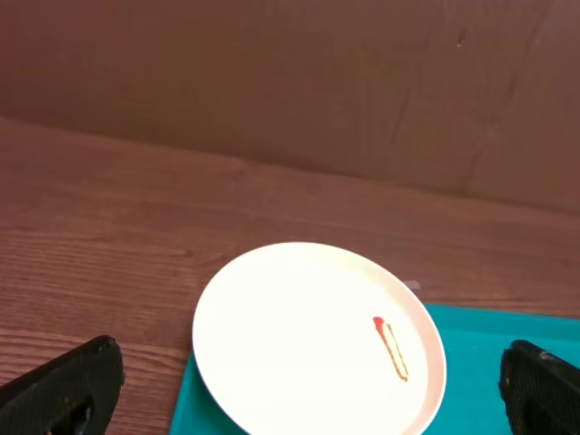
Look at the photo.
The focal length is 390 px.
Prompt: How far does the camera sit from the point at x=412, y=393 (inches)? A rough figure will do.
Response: About 11 inches

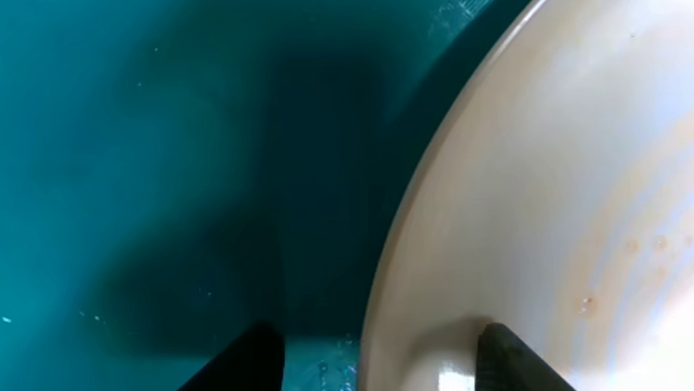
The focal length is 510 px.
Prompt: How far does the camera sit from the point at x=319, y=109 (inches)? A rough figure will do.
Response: About 4 inches

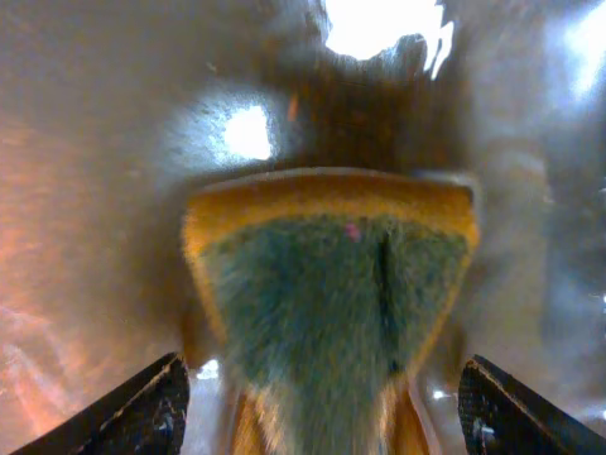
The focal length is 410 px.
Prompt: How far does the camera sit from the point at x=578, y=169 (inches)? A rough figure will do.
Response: About 3 inches

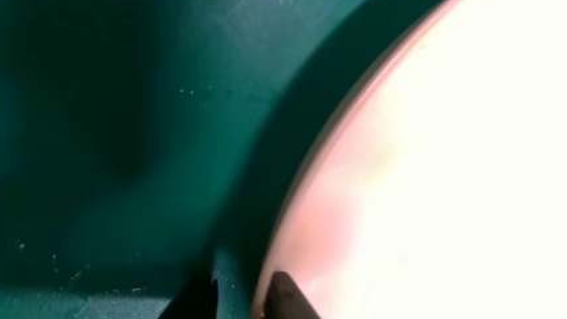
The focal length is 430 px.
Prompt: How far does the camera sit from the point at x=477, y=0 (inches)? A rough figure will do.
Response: About 4 inches

